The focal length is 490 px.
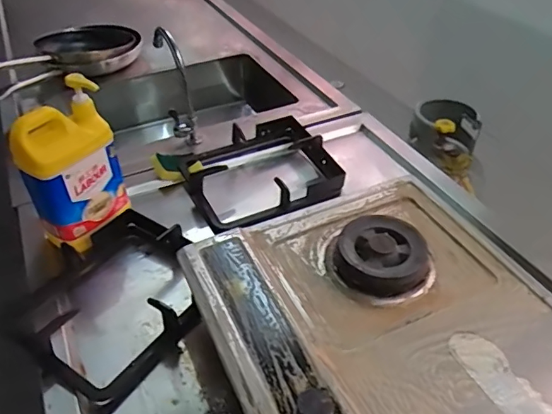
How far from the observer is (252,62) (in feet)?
4.697

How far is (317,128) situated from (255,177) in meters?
0.189

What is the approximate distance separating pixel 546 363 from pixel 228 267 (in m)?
0.414

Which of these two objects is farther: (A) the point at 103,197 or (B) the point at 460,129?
(B) the point at 460,129

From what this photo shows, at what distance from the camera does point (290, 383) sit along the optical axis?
56.6cm

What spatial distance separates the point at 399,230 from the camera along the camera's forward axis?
710 mm

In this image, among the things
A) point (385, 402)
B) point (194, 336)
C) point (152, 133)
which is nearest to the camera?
point (385, 402)

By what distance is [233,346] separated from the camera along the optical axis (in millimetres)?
605

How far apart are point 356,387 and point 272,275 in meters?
0.193

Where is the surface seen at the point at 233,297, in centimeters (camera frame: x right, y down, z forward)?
(-5.8, 12.3, 66.5)

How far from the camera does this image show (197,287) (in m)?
0.690

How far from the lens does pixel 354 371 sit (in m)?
0.588

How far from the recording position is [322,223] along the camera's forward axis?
782 millimetres

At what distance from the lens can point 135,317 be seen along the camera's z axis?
2.485 feet

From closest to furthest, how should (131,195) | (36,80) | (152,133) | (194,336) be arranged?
1. (194,336)
2. (131,195)
3. (36,80)
4. (152,133)

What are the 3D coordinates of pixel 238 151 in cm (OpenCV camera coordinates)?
(-8.2, -12.1, 106.2)

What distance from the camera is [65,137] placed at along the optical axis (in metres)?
0.752

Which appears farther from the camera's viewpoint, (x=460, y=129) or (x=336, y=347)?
(x=460, y=129)

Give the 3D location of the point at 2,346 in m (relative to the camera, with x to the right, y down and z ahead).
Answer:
(-0.895, 0.455, 1.579)

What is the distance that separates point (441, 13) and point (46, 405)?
5.051 feet

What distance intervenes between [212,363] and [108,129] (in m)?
0.405

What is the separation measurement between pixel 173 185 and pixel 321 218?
36.0 centimetres

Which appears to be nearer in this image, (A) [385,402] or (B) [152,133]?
(A) [385,402]
